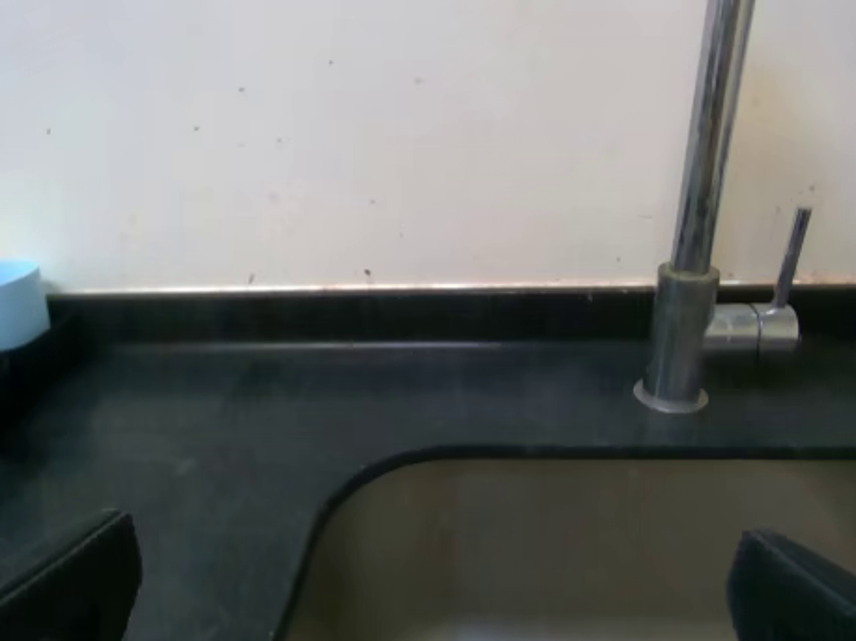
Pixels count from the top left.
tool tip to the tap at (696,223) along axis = 283 mm
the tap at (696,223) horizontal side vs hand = Right
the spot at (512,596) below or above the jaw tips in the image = Below
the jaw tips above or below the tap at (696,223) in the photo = Below
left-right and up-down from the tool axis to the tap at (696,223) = Right 147 mm, down 36 mm
